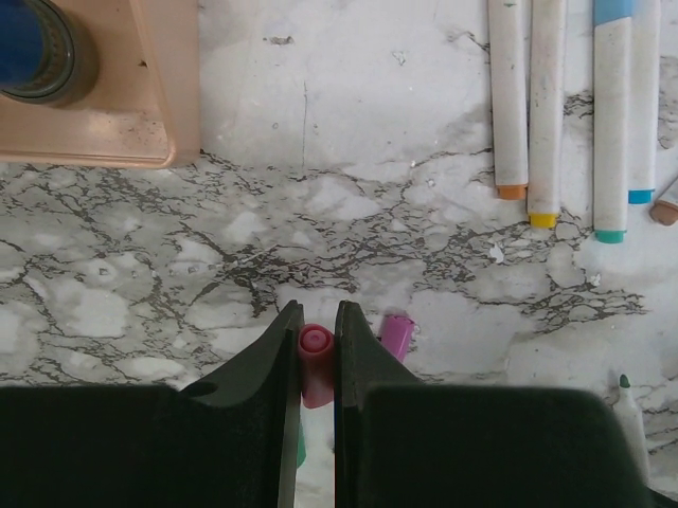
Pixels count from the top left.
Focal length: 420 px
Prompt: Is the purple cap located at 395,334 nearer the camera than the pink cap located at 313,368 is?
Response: no

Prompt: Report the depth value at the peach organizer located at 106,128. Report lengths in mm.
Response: about 150 millimeters

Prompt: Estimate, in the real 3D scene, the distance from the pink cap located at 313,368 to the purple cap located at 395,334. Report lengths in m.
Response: about 0.073 meters

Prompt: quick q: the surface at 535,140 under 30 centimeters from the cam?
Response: yes

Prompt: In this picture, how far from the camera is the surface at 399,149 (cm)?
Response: about 17.1 centimeters

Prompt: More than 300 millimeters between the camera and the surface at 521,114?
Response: no

